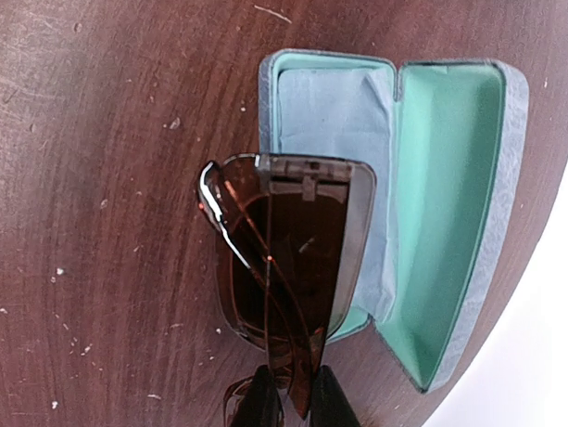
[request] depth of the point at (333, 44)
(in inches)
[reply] 5.3
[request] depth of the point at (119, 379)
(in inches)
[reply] 5.9
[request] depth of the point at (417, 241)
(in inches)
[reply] 5.5
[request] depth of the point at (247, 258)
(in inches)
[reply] 3.2
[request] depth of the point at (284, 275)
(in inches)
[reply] 3.2
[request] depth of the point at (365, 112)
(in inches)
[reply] 5.4
